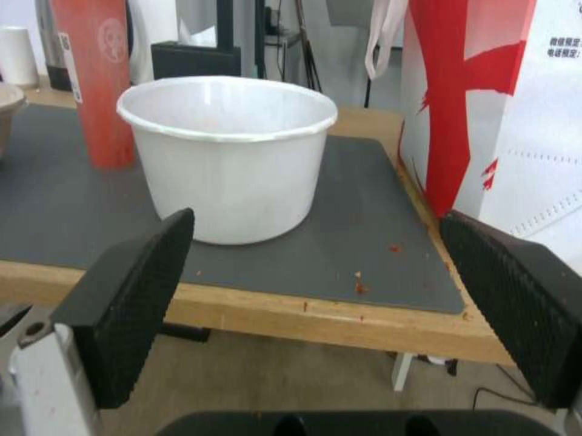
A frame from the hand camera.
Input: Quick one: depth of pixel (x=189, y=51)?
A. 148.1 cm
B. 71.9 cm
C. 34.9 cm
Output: B.
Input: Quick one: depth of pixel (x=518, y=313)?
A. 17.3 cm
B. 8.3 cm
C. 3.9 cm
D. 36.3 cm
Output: B.
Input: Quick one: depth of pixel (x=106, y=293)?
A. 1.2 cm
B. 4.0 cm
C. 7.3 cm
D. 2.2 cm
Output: C.
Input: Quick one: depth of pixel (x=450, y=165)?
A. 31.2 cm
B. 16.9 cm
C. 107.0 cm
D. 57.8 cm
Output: A.
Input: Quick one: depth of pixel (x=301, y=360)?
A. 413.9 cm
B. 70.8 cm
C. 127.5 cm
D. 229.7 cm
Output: C.
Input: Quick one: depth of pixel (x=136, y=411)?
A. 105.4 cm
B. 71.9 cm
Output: A.
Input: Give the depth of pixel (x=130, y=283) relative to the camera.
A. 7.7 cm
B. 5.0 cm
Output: A.
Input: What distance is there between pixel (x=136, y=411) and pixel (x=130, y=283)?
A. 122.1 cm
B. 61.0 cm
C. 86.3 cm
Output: A.
